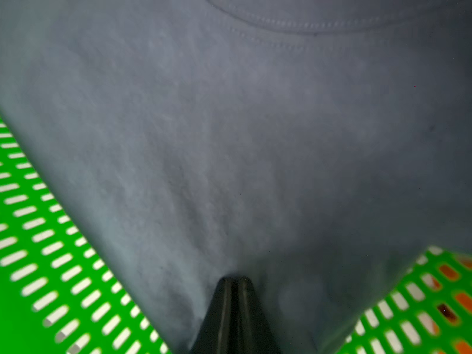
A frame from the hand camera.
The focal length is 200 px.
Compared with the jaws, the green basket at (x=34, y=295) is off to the left.
